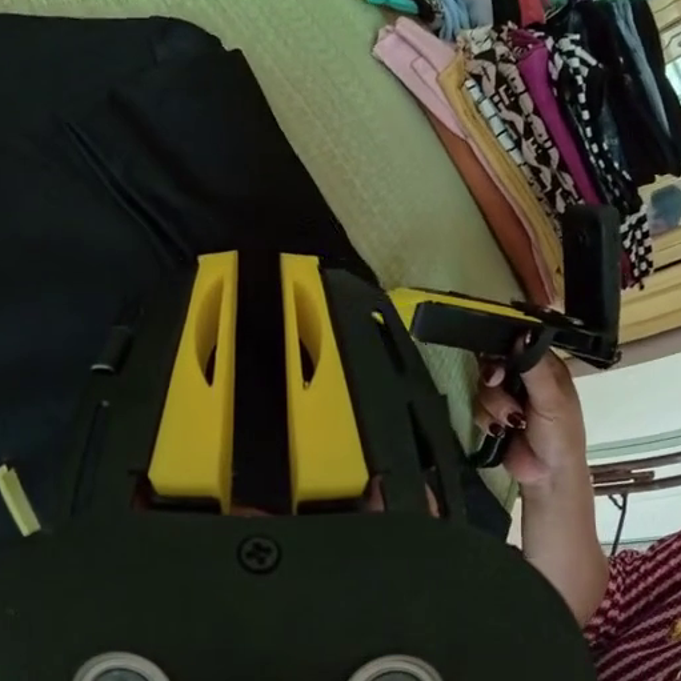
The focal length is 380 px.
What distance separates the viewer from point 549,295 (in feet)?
1.672

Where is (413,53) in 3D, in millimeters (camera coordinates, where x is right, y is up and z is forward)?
(111, 351, 385)

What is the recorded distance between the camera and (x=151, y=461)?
2.54 inches

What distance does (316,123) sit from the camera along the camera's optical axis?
0.278m

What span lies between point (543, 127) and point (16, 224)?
0.497m

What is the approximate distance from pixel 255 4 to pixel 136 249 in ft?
0.944

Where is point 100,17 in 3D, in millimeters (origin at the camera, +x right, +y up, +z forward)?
(-147, 204, 146)

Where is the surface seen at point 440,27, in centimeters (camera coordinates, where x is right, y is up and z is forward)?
(24.6, 62.7, 59.9)

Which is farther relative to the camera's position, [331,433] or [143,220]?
[143,220]

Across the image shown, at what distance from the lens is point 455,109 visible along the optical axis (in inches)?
15.93

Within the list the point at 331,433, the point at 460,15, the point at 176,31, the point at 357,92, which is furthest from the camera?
the point at 460,15

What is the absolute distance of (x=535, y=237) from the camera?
0.472 meters

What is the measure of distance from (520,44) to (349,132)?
32.0cm

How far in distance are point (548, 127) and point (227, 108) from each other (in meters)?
0.374

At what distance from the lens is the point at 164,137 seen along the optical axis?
165mm

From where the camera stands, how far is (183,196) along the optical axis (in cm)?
17.0

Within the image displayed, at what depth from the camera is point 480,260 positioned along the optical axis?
1.474ft

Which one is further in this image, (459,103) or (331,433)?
(459,103)

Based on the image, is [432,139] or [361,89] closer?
[361,89]

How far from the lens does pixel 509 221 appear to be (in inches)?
18.88

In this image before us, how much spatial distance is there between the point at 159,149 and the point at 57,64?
0.077 m

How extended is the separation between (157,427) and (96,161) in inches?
5.72

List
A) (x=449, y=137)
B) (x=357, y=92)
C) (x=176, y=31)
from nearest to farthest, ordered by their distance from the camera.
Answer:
1. (x=176, y=31)
2. (x=357, y=92)
3. (x=449, y=137)
